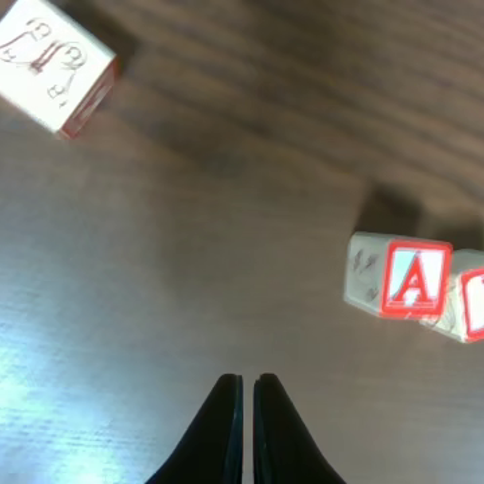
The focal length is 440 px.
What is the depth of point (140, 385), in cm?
17.8
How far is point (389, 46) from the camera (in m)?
0.19
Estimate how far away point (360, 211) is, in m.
0.20
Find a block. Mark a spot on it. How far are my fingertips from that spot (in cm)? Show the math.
Where the fingertips would meet: pixel (240, 396), depth ≈ 9.5 cm
Block: pixel (398, 266), depth ≈ 16.8 cm
Ahead = object depth − fingertip depth = 16.8 − 9.5 = 7.3 cm
Right of the fingertips ≈ 6.0 cm
Down from the fingertips ≈ -2.4 cm
Total distance = √(ahead² + right² + down²) = √(7.3² + 6.0² + (-2.4)²) = 9.7 cm
